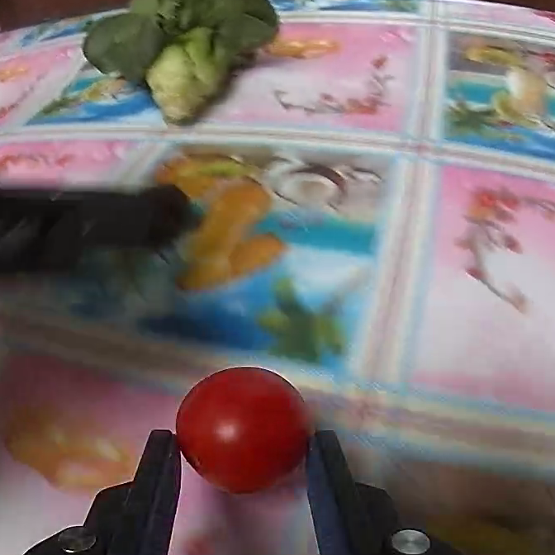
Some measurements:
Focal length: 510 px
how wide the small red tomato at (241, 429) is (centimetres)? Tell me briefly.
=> Around 3.3 centimeters across.
